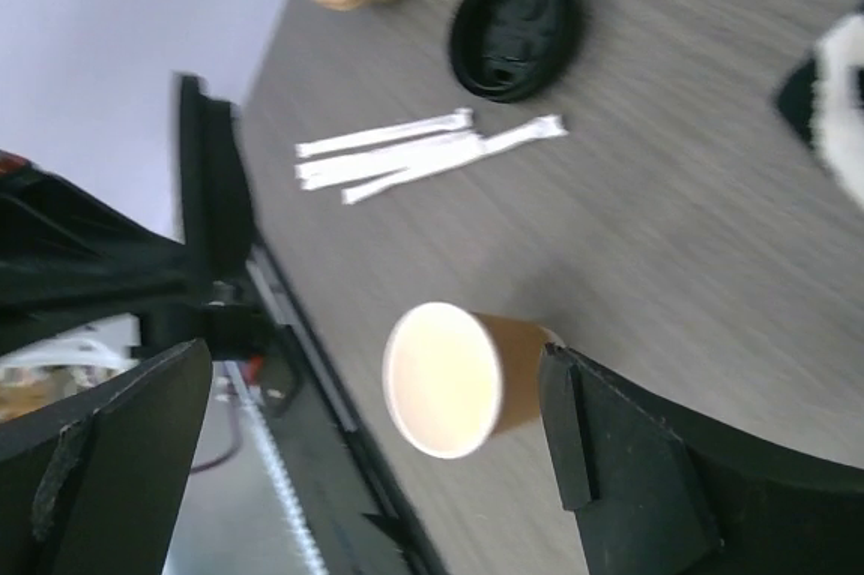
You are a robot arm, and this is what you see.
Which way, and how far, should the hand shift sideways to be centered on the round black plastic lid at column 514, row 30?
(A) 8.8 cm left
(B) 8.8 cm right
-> B
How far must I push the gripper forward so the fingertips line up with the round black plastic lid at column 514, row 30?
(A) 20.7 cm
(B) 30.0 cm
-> B
